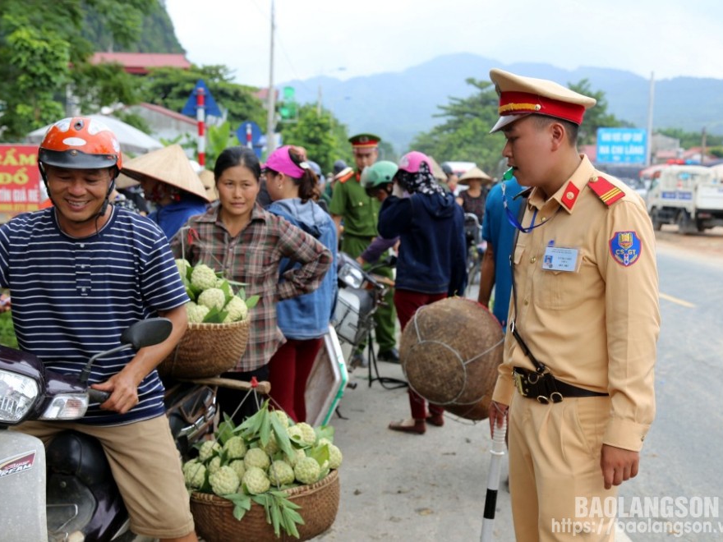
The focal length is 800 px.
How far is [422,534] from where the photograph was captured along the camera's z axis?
434cm

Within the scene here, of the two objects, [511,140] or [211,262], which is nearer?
[511,140]

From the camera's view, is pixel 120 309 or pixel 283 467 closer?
pixel 120 309

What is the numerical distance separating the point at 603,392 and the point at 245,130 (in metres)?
20.6

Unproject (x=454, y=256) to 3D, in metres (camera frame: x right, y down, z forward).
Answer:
(0.73, -0.11, 6.34)

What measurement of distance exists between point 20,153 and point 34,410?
10175 millimetres

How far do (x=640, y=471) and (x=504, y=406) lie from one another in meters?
2.68

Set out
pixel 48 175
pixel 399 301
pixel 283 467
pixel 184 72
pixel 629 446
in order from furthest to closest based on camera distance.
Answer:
pixel 184 72 > pixel 399 301 > pixel 283 467 > pixel 48 175 > pixel 629 446

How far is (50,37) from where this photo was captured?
17.2 meters

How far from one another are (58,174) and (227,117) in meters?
47.1

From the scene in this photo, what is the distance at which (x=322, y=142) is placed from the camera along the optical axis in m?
37.4

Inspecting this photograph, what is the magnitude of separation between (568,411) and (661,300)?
11.2 metres

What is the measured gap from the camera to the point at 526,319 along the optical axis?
2786 millimetres

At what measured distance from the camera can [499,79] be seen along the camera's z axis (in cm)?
279

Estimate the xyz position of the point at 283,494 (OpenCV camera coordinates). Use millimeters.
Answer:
(-352, 1003, 3597)

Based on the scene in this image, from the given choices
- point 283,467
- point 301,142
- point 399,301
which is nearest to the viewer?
point 283,467

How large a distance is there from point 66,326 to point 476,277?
43.1 feet

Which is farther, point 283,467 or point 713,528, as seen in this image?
point 713,528

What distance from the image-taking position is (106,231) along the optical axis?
2891 mm

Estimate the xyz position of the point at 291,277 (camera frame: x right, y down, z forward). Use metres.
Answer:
(-0.40, 0.04, 4.61)

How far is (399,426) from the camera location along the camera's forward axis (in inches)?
240

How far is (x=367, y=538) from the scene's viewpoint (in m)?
4.29

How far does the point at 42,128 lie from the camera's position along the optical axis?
17961 millimetres
